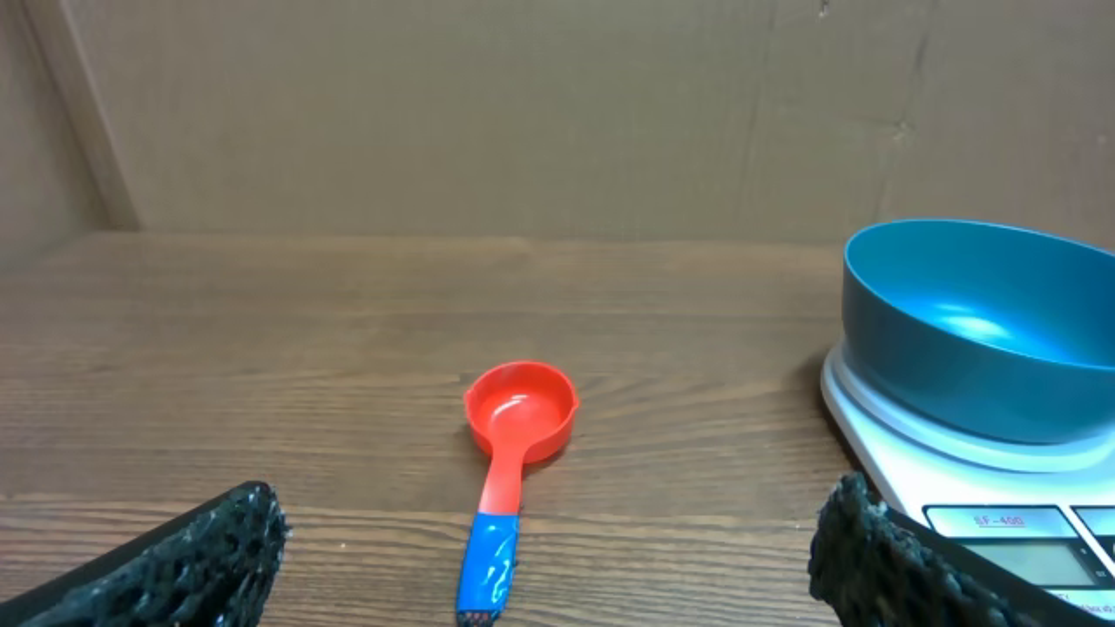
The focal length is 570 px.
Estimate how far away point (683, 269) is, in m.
0.54
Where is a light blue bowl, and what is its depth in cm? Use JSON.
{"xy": [981, 298], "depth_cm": 37.2}
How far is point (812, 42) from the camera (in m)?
0.51
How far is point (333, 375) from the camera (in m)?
0.40
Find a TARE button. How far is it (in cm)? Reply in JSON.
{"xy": [959, 521], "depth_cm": 26.7}
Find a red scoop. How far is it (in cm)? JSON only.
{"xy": [520, 399], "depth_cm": 35.3}
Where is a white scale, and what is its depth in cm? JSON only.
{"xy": [1007, 497], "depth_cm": 27.7}
